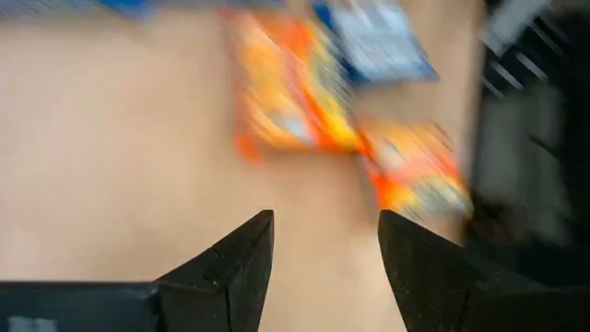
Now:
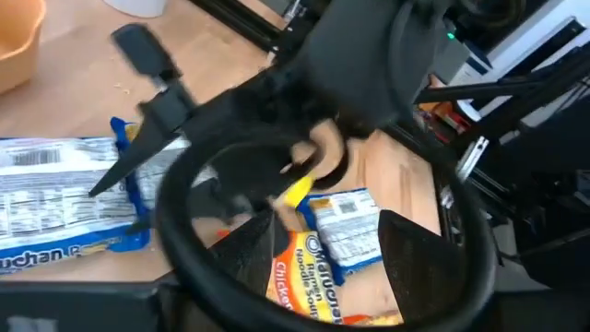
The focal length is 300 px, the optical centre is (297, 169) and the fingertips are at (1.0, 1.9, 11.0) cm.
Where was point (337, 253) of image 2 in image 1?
[360, 62]
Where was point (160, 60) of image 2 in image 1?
out of view
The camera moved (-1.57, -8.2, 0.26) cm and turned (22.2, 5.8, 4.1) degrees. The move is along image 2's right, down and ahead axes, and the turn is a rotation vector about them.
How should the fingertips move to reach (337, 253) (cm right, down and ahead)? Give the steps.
Same point in image 1: (360, 62)
Lens distortion: small
Corrected for the turn = (360, 62) rotated by (-22.2, -5.8, -4.1) degrees = (323, 180)
Parallax in y = 180 − 253 = -73 px
Pixels from centre = 180 − 169 = 11 px
Depth = (focal length × move down − pixels from centre × move ahead) / parallax = (300 × (-8.2) − 11 × 0.26) / (-73) = (-2460 − 2.86) / (-73) = -2462.86 / (-73) = 33.7 cm
Right of the camera = (x − centre x) × depth / focal length = (337 − 297) × 33.7 / 300 = 4.5 cm
Down from the camera = (y − centre y) × depth / focal length = (253 − 169) × 33.7 / 300 = 9.4 cm
Offset = (right, down, depth) − fingertips = (4.5, 9.4, 33.7) − (1.0, 1.9, 11.0) = (3.5, 7.5, 22.7) cm
Would closing now pinch that exact spot? no
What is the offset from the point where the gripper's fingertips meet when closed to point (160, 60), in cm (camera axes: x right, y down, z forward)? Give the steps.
Same point in image 1: out of view, so can't triangulate
Depth ≈ 18.6 cm
Right of the camera = (x − centre x) × depth / focal length = (160 − 297) × 18.6 / 300 = -8.5 cm
Down from the camera = (y − centre y) × depth / focal length = (60 − 169) × 18.6 / 300 = -6.8 cm
Offset = (right, down, depth) − fingertips = (-8.5, -6.8, 18.6) − (1.0, 1.9, 11.0) = (-9.5, -8.7, 7.6) cm
Would closing now pinch that exact spot? no
